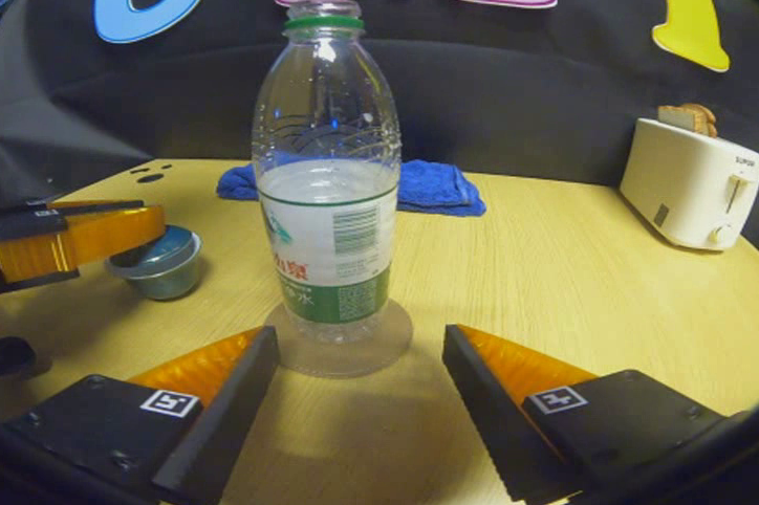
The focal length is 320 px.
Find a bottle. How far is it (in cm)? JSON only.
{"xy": [326, 184], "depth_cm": 12.7}
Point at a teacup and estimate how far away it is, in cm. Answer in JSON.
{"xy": [163, 263], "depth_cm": 19.6}
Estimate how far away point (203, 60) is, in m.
0.433
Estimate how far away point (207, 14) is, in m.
0.349
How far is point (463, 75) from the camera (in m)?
0.403
